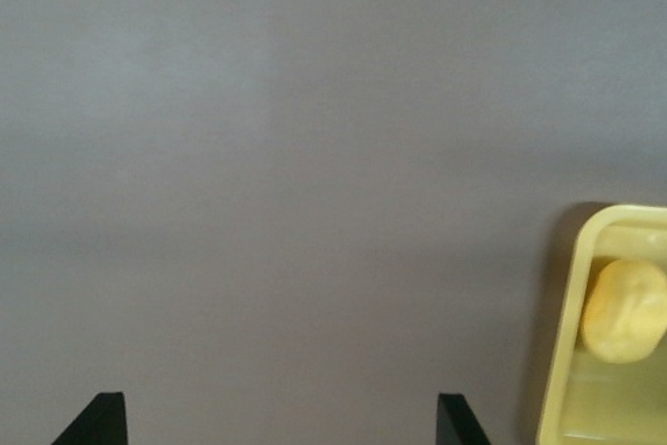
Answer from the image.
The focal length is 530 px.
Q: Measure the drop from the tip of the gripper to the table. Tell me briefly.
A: The drop is 33.9 cm.
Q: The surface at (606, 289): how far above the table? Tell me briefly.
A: It's 2.2 cm up.
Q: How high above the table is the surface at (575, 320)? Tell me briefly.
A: Its height is 2.1 cm.
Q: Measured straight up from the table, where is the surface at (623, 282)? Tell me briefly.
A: It's 2.8 cm up.
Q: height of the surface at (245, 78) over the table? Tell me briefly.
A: It's 0.0 cm up.
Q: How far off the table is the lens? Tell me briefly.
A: It's 48.4 cm up.
